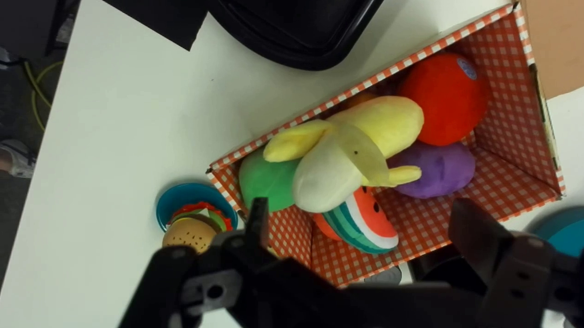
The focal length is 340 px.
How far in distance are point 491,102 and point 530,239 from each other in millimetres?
230

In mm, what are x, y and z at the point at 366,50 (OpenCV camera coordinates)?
(74, -114, 338)

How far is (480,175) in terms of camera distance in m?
0.345

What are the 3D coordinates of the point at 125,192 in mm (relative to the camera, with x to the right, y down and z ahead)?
(-202, 35, 410)

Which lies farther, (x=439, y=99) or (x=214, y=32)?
(x=214, y=32)

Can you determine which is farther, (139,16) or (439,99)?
(139,16)

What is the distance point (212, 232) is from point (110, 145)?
0.153 meters

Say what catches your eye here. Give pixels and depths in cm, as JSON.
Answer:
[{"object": "basket", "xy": [521, 104], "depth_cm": 27.4}]

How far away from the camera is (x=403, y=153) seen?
1.069 feet

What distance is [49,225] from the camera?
0.433 m

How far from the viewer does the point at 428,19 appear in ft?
1.067

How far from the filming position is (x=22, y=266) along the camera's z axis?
1.519 ft

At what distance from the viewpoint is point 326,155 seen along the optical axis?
0.784ft

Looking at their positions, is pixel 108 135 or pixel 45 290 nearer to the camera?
pixel 108 135

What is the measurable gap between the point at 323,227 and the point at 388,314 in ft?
0.927

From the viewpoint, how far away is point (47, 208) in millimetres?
421

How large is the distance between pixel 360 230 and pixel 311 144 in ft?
0.330

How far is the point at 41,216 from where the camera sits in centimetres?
42.6
